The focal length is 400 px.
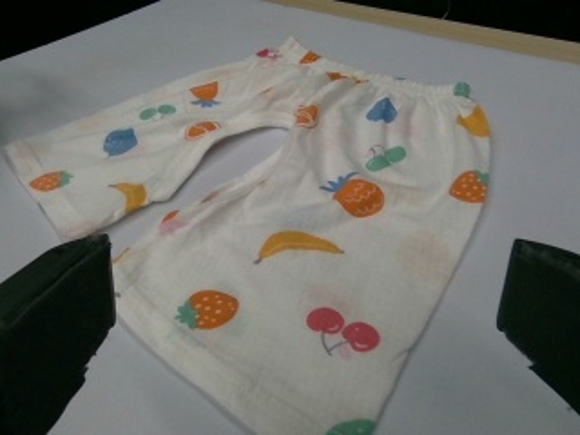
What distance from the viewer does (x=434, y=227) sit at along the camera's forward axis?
0.716ft

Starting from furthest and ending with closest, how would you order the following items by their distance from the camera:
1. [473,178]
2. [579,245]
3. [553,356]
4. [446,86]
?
[446,86] > [473,178] > [579,245] > [553,356]

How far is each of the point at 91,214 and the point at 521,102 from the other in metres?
0.313

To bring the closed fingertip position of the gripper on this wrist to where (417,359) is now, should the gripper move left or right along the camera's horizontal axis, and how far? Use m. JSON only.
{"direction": "right", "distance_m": 0.052}

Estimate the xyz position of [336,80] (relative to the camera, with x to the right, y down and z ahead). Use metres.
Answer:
(0.037, -0.110, 0.320)

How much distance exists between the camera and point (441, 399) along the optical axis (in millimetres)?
157

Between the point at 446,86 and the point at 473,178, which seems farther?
the point at 446,86

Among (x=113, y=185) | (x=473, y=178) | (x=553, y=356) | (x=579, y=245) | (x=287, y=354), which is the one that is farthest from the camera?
(x=113, y=185)

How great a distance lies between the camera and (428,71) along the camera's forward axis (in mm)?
348

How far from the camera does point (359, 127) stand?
28.6 cm

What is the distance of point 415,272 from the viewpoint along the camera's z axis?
0.651 feet

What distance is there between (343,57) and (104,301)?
0.364 m

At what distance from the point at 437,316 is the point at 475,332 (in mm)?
16

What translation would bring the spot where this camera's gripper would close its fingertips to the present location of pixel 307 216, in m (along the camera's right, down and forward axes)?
(0.008, -0.007, 0.117)

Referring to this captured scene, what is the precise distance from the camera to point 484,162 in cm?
25.1

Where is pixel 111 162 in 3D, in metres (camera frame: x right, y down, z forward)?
(-0.135, -0.042, 0.289)

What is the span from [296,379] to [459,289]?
8.9 cm

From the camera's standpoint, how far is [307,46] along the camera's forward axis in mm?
412

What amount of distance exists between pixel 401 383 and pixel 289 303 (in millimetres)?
60

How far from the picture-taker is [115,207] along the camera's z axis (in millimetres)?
247

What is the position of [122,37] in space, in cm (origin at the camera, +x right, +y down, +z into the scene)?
(-21.6, -23.2, 49.2)

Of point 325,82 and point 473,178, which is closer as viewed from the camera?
point 473,178

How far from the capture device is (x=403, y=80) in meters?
0.324

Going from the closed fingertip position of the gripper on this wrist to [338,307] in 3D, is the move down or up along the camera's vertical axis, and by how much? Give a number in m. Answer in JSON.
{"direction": "down", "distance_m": 0.036}

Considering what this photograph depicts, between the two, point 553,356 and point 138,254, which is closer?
point 553,356

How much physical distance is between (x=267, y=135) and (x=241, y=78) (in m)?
0.080

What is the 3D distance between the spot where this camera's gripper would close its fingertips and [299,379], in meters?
0.081
